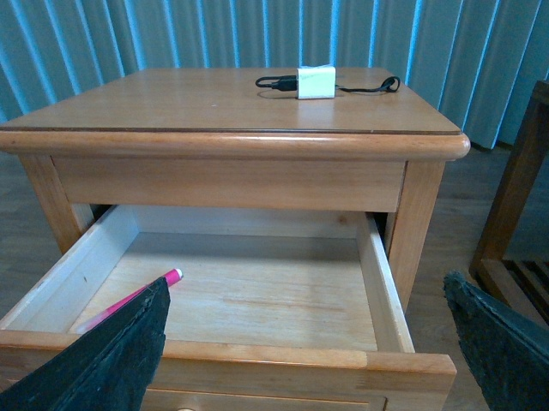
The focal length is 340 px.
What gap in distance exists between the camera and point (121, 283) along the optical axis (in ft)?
1.448

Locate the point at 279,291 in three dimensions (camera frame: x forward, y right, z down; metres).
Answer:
(0.424, 0.005, 0.102)

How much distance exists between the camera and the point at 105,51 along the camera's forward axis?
1.425 meters

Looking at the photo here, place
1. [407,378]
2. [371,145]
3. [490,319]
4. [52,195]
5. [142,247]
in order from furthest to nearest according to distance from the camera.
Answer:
1. [142,247]
2. [52,195]
3. [371,145]
4. [407,378]
5. [490,319]

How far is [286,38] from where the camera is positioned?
4.706ft

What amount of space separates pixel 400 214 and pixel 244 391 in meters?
0.239

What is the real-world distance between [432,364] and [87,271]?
37.5 centimetres

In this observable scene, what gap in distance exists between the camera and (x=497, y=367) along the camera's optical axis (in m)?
0.080

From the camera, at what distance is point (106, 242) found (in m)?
0.445

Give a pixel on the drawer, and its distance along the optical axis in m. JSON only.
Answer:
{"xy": [382, 287], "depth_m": 0.339}

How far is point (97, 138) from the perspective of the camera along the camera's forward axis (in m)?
0.343

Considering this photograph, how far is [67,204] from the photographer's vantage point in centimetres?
40.2

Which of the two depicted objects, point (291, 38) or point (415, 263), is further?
point (291, 38)

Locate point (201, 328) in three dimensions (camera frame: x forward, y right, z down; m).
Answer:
(0.380, -0.082, 0.133)

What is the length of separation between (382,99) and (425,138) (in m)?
0.136

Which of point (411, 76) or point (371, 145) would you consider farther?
point (411, 76)

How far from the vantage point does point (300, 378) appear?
0.752ft

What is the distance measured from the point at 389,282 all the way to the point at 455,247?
807mm
